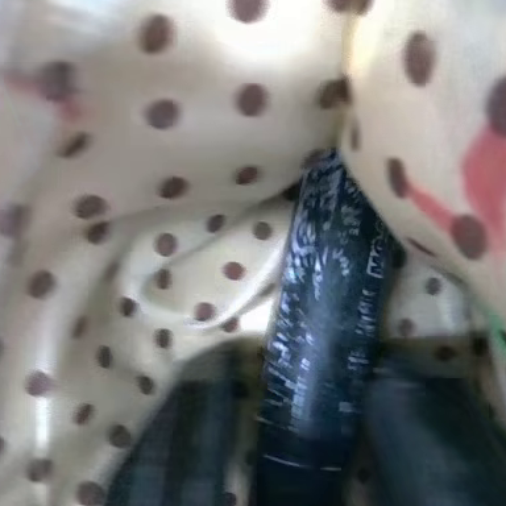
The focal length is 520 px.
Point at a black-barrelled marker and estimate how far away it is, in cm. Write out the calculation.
Position in the image: (315, 341)
Endpoints: (263, 388), (361, 409)
Size in pixels = sqrt((361 - 263)**2 + (409 - 388)**2) = 100 px
Physical size ~ 1.7 cm
Depth = focal length * physical size / size in pixels = 520 * 1.7 / 100 = 8.8 cm
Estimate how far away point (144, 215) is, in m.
0.087
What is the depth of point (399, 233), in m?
0.081
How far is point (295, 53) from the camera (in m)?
0.066
